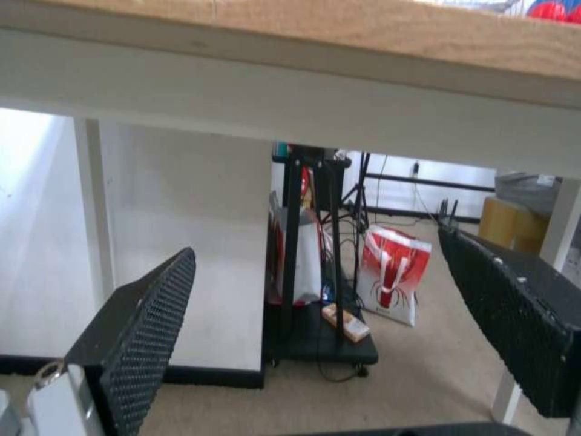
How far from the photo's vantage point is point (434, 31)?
152 mm

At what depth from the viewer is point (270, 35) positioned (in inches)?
5.94

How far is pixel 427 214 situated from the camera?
3.001 m

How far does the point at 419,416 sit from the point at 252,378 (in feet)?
1.800

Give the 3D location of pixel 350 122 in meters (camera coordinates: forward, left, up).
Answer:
(0.248, -0.051, 0.065)

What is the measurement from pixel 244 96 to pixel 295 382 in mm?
908

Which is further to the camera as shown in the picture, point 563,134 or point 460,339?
point 460,339

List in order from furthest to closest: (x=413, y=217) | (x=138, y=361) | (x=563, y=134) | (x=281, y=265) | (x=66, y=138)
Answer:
1. (x=413, y=217)
2. (x=281, y=265)
3. (x=66, y=138)
4. (x=563, y=134)
5. (x=138, y=361)

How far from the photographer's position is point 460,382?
1103mm

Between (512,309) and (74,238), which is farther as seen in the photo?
(74,238)

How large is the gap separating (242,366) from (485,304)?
0.946 m

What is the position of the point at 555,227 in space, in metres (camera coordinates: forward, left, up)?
(0.802, -0.735, -0.005)

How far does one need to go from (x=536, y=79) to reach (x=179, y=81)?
9.54 inches

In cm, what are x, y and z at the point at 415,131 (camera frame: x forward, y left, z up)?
(25.2, -10.8, 6.0)

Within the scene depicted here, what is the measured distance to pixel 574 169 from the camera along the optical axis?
0.266 meters

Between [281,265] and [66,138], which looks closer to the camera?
[66,138]

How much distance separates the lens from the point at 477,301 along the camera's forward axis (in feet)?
0.310

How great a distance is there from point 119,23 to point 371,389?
42.22 inches

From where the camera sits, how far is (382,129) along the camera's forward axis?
0.822 ft

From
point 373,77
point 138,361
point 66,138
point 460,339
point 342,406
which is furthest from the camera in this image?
point 460,339

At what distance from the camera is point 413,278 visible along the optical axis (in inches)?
52.12

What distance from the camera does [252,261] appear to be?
0.871 metres

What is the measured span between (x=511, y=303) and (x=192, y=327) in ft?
3.059
